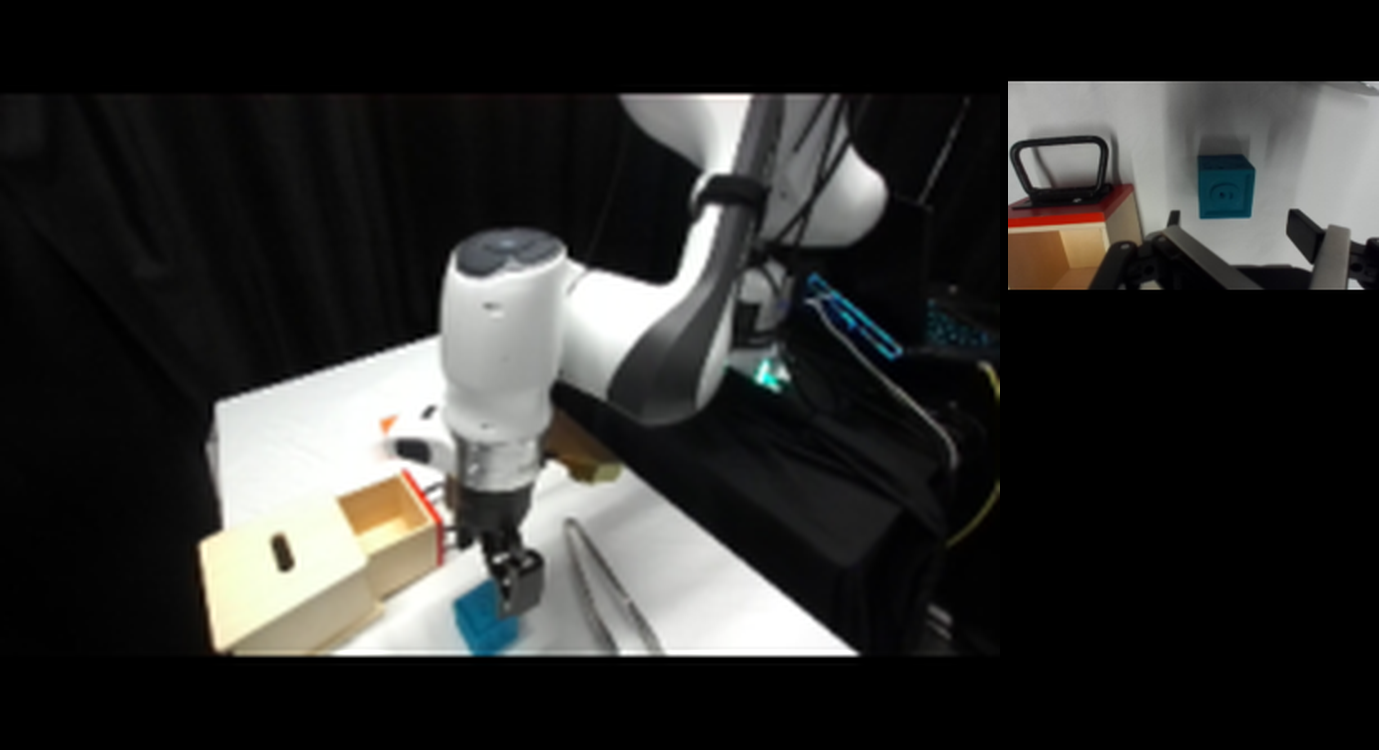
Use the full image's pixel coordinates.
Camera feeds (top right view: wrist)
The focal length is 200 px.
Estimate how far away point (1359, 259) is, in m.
0.099
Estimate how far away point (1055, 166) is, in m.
0.237
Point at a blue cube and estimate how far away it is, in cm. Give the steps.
Pixel: (1225, 186)
Edge pixels: (1199, 186), (1253, 186)
Size in the image = 1253 − 1199 = 54 px
Physical size ≈ 5.2 cm
Depth = focal length × physical size ÷ size in the image = 200 × 5.2 ÷ 54 = 19.3 cm
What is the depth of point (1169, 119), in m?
0.216
